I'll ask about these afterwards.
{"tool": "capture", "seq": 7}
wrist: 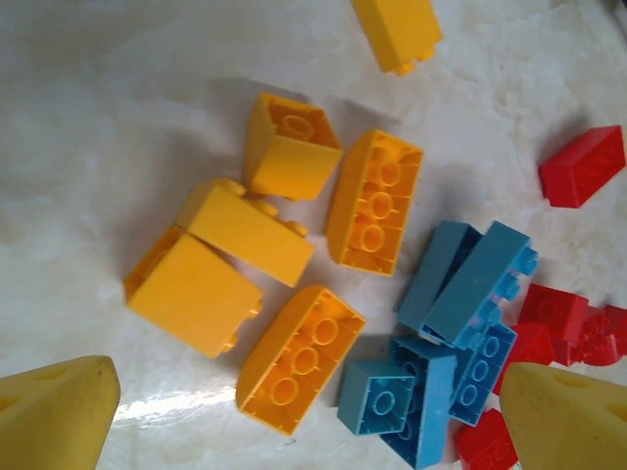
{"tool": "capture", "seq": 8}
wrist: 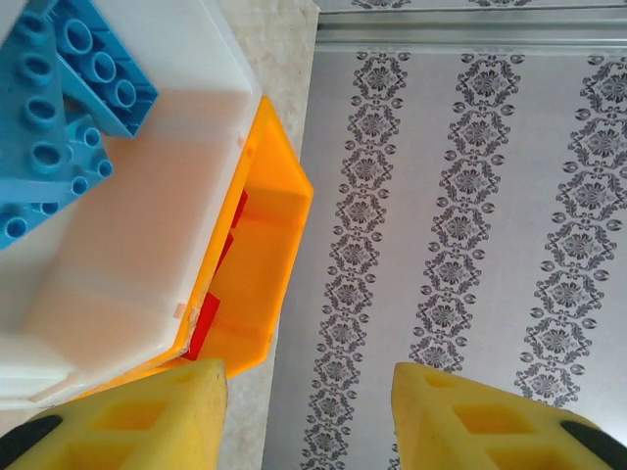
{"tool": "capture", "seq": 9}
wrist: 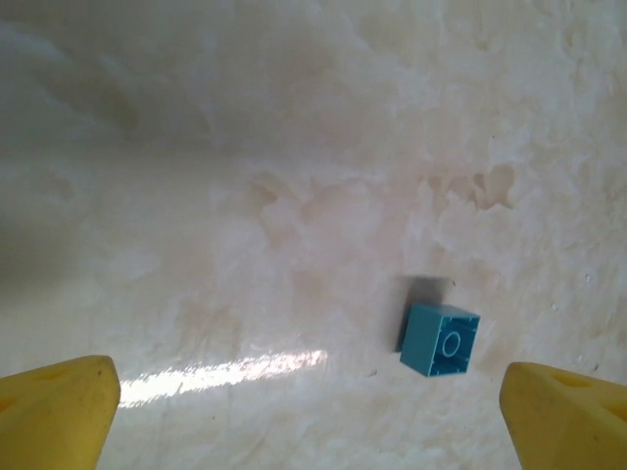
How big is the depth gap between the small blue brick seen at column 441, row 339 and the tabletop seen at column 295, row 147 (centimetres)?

Approximately 3.8cm.

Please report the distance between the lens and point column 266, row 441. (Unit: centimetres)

Approximately 16.9cm.

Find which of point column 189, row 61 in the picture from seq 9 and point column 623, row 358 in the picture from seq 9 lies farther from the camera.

Point column 623, row 358 in the picture from seq 9.

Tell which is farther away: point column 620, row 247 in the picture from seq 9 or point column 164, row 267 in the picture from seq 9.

Point column 620, row 247 in the picture from seq 9.

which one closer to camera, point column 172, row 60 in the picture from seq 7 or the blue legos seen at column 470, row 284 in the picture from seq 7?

Point column 172, row 60 in the picture from seq 7.

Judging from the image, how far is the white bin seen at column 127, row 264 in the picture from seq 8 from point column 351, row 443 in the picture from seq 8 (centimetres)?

Approximately 51.2cm.

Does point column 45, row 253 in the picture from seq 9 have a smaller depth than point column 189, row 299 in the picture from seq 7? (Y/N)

Y.

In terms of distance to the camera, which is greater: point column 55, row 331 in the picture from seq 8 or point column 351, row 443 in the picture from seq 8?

Point column 351, row 443 in the picture from seq 8.

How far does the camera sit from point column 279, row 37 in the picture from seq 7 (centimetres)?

Approximately 17.0cm.

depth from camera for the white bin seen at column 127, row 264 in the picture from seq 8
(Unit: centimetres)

Approximately 18.6cm.

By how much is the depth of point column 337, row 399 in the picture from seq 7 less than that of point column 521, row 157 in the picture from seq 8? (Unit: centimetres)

25.0cm.

